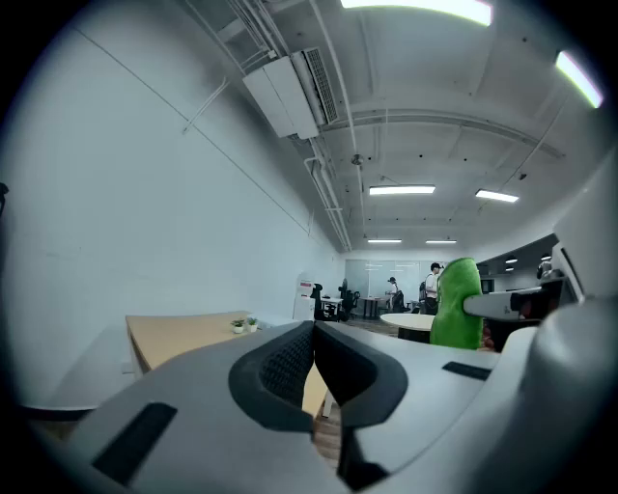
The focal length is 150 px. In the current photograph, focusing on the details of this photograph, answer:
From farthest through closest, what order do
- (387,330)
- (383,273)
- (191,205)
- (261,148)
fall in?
(383,273) > (387,330) > (261,148) > (191,205)

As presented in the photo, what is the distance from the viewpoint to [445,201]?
364.3 cm

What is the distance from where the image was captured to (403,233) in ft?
19.076

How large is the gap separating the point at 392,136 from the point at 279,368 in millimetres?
3496

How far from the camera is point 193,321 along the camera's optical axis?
74.3cm

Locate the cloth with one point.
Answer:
[456, 304]

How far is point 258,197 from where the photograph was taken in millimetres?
1730

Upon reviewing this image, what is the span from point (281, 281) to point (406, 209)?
493.5cm

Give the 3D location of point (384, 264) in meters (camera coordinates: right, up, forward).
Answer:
(2.948, -0.714, 5.586)

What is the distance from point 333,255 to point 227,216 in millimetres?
4264

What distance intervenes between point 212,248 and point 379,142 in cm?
336.6

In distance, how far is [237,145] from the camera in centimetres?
133.1

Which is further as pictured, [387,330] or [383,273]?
[383,273]

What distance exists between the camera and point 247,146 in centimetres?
148.3

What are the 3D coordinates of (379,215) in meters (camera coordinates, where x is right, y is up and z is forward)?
(2.594, 1.248, 5.349)

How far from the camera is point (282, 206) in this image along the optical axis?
7.358ft

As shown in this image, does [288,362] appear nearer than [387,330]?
Yes

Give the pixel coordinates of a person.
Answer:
(432, 283)

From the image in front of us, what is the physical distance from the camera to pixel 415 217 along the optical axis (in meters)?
4.989
